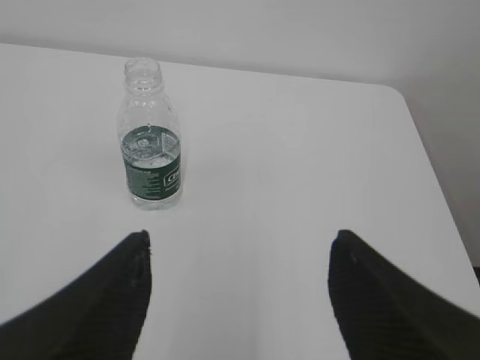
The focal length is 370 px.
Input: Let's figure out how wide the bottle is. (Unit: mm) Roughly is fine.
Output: 56 mm
